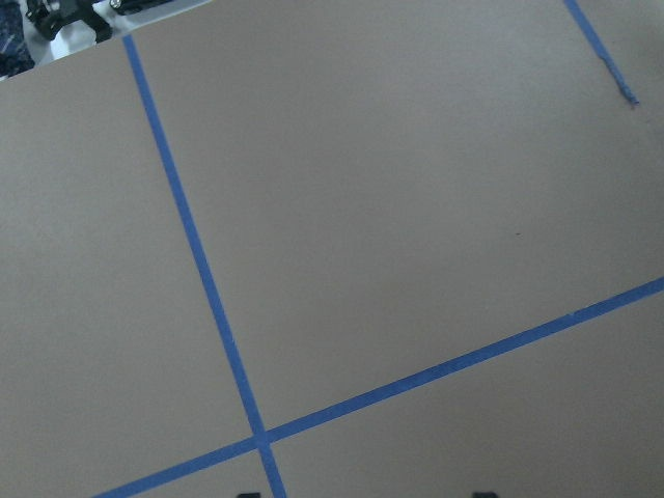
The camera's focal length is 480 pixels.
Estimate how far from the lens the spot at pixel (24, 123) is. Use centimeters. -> Approximately 45.9 centimeters.
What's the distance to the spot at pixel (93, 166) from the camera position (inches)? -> Depth: 17.5 inches.
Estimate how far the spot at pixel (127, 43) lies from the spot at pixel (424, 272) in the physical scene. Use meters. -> approx 0.361 meters
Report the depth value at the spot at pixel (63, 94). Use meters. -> 0.463 meters, roughly.
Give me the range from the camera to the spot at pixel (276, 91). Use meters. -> 0.448 meters from the camera.
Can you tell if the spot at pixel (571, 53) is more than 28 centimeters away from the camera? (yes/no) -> Yes.
